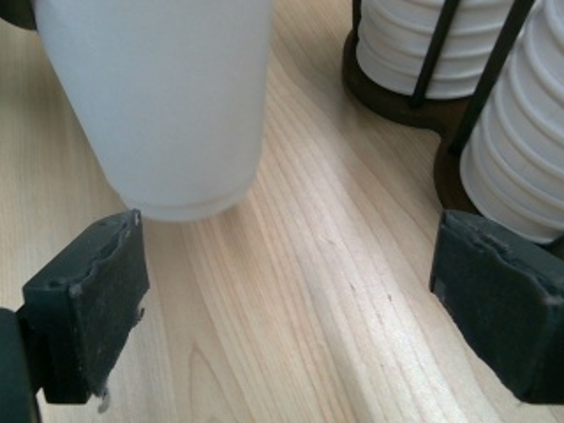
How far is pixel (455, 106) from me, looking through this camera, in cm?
approximately 22 centimeters

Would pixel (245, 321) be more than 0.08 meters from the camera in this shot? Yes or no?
yes

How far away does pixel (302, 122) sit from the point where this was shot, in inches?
approximately 9 inches

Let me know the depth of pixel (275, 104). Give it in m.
approximately 0.25 meters

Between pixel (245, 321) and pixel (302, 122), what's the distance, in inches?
approximately 5 inches

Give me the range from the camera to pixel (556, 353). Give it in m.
approximately 0.07 meters

